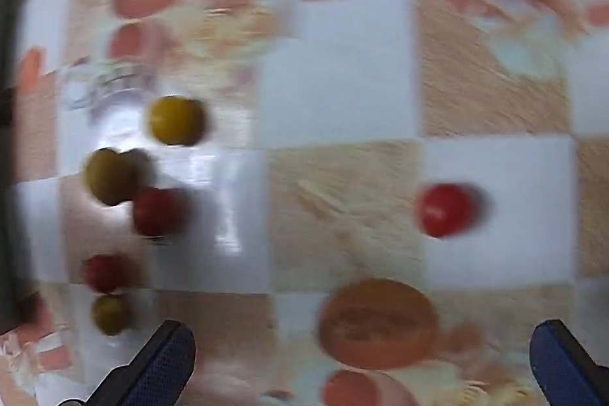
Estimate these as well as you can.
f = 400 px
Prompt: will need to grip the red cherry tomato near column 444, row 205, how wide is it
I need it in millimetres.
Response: 23mm

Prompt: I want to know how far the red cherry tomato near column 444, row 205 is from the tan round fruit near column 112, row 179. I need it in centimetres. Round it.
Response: 15cm

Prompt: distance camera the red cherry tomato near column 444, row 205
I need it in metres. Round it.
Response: 0.14m

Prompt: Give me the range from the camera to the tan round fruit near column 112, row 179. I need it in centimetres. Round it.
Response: 16cm

